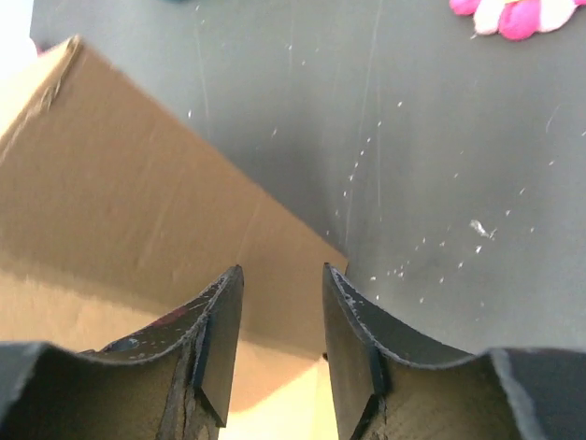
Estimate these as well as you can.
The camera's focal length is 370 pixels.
### Which object has the greater depth, the point at (518, 303) or the point at (343, 122)?
the point at (343, 122)

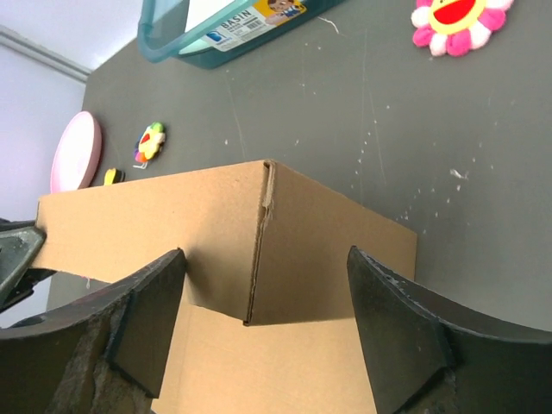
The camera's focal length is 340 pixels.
### Which object has the greater depth, the point at (219, 368) or the point at (157, 286)?
the point at (219, 368)

